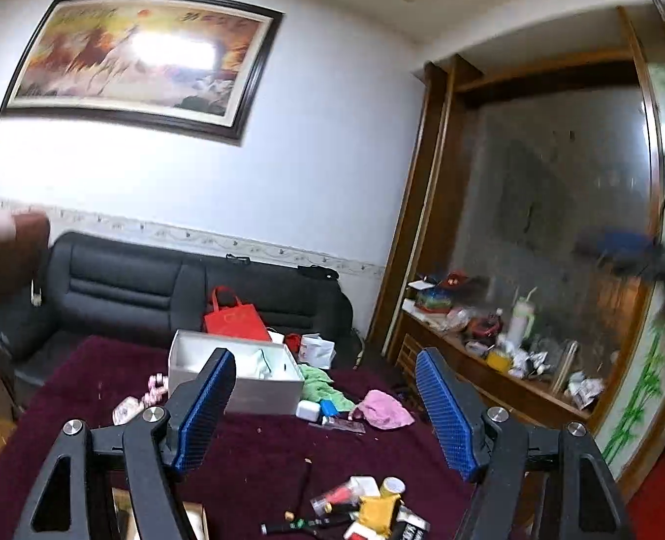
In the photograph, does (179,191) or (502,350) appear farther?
(179,191)

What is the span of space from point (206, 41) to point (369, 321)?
2139mm

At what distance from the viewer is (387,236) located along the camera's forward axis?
2.056 m

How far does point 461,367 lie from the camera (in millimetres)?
1152

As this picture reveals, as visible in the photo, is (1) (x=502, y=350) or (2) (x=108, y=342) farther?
(1) (x=502, y=350)

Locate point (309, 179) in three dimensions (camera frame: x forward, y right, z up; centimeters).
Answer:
(176.8, -13.4, 54.8)

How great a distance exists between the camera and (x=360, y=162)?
186.1 cm

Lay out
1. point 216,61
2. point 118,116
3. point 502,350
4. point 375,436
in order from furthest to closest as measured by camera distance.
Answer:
1. point 216,61
2. point 118,116
3. point 502,350
4. point 375,436

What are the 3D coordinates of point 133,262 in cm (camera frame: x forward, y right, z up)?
(128.5, -100.3, 4.4)

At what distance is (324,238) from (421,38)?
169.7 cm

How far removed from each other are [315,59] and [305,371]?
1804 millimetres

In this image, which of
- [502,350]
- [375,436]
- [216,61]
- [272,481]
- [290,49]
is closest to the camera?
[272,481]

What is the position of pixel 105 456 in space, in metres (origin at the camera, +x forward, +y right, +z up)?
(0.054, -0.063, -0.052)

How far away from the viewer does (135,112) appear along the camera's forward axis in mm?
1265

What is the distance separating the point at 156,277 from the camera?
1326 millimetres

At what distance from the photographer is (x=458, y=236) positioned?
5.353ft

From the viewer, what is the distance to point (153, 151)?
1.383 metres

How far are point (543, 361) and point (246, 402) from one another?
107.6cm

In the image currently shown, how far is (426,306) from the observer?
4.688 ft

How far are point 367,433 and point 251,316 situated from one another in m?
0.878

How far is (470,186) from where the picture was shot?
1.578m

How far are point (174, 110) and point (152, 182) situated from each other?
1.420ft

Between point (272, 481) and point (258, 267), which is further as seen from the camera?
point (258, 267)
